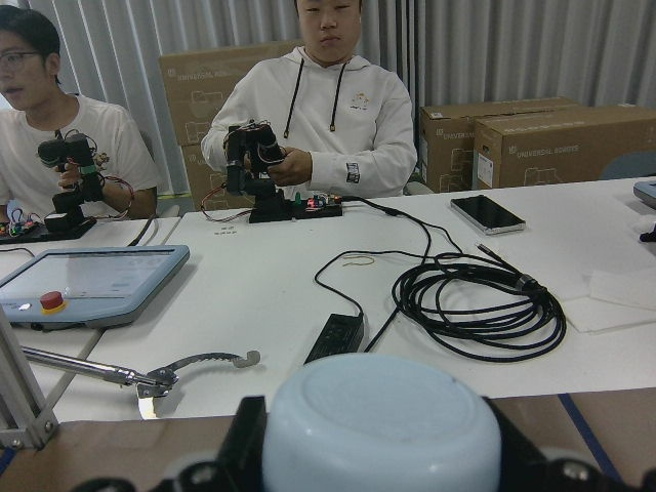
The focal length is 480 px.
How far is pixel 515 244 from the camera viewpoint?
817 millimetres

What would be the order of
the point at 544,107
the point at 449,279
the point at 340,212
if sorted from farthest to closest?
1. the point at 544,107
2. the point at 340,212
3. the point at 449,279

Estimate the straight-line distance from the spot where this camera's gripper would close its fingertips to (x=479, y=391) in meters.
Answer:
0.415

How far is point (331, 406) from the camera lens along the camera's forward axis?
117 mm

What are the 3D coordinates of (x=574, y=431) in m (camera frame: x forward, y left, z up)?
(0.383, -0.197, -0.149)

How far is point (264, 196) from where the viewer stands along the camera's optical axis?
1004 millimetres

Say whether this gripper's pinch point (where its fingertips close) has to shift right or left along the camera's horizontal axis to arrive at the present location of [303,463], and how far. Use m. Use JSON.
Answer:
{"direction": "left", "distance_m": 0.018}

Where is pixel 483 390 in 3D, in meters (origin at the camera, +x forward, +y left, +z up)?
(0.532, -0.171, -0.161)

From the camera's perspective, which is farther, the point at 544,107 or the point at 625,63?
the point at 625,63

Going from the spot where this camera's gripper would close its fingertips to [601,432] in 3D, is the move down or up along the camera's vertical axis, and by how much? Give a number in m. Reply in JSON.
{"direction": "down", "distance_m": 0.091}

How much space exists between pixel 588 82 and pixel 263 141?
9.482 feet

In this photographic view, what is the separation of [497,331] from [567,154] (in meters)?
2.169

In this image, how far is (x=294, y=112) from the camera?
131.2 cm

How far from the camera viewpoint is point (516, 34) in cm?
297.9

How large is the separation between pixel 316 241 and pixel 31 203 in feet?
2.962

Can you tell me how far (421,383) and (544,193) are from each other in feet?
3.221

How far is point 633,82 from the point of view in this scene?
3.095 metres

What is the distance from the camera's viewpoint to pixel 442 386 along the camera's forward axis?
0.129m

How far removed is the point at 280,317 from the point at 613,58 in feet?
10.767

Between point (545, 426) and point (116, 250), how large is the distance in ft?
2.420

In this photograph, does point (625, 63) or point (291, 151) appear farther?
point (625, 63)

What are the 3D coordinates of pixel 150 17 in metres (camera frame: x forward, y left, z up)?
(2.880, 1.090, 1.383)

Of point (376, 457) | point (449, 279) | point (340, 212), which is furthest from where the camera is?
point (340, 212)

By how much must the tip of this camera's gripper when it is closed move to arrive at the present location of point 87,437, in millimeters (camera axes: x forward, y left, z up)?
(253, 223, -109)

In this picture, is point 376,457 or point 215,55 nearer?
point 376,457

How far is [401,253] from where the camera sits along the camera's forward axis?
82.5cm

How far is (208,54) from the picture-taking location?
255.3cm
